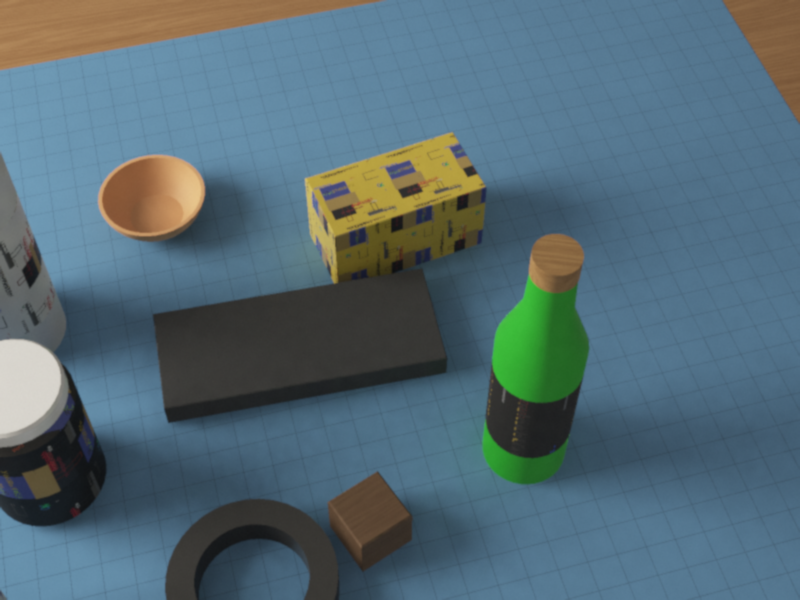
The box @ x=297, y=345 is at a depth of 91.1 cm.
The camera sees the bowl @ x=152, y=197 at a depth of 101.7 cm.
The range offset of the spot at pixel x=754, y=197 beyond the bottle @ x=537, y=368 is 27.3 cm.
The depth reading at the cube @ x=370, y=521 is 80.9 cm.
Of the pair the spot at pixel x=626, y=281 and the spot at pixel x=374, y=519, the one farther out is the spot at pixel x=626, y=281.
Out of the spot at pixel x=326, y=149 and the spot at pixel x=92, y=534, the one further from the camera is the spot at pixel x=326, y=149.
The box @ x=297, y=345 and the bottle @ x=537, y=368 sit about 22.8 cm from each other.
